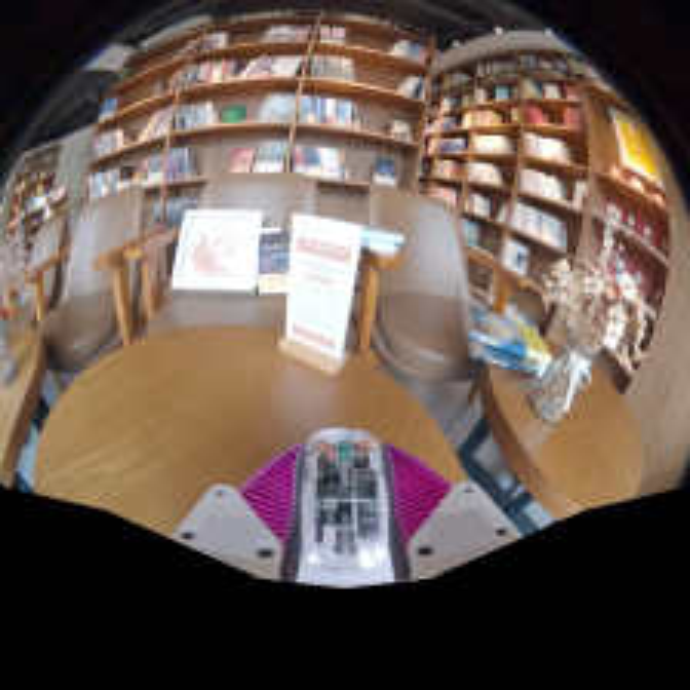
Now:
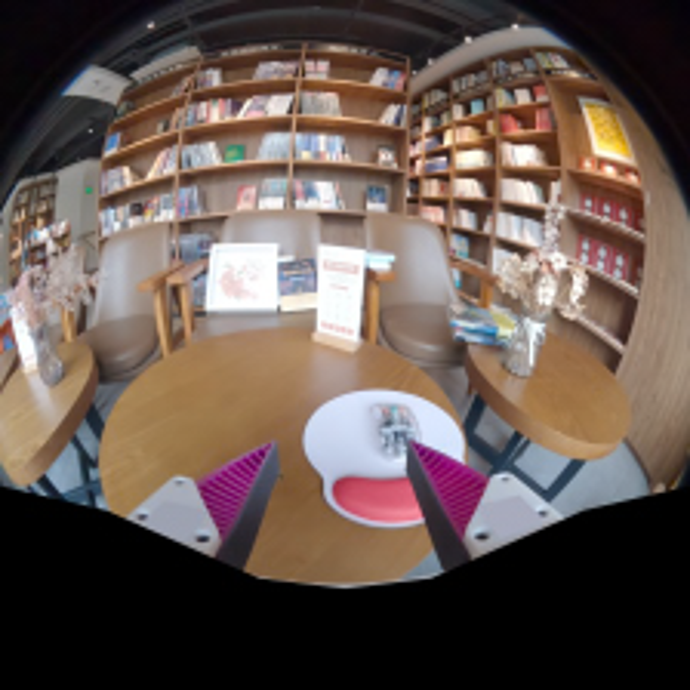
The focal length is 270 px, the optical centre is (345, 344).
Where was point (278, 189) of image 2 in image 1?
[277, 153]
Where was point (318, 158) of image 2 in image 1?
[324, 123]
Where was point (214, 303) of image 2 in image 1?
[181, 280]
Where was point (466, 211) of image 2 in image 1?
[480, 196]
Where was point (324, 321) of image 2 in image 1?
[296, 325]
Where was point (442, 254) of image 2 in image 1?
[456, 239]
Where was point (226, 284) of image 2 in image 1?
[198, 258]
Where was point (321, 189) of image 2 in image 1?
[325, 156]
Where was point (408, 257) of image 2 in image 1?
[417, 239]
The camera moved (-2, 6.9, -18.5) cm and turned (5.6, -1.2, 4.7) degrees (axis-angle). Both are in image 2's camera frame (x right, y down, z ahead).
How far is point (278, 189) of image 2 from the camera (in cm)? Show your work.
Match in image 1: (277, 153)
Lens distortion: too large to triangulate
Depth: about 169.9 cm
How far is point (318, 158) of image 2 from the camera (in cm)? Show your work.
Match in image 1: (324, 123)
Lens distortion: too large to triangulate
Depth: about 162.2 cm
